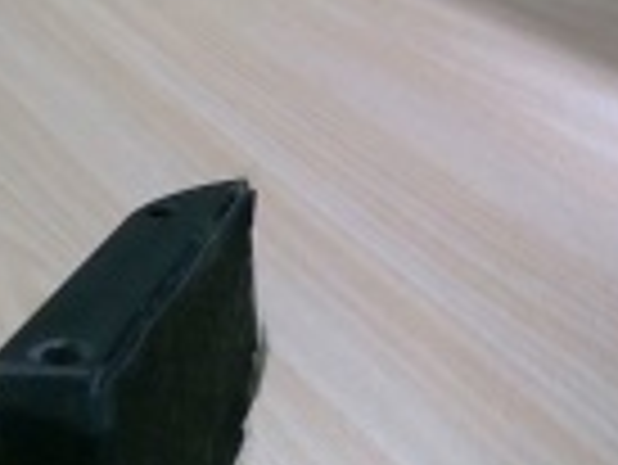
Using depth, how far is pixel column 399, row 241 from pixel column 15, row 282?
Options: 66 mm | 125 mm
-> 125 mm
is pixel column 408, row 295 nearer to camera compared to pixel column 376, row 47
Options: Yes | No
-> Yes
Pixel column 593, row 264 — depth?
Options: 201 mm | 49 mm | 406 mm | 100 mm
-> 201 mm
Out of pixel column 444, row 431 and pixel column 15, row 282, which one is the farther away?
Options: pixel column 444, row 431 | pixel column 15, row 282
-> pixel column 15, row 282
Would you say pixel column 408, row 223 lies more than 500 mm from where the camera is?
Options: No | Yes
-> No
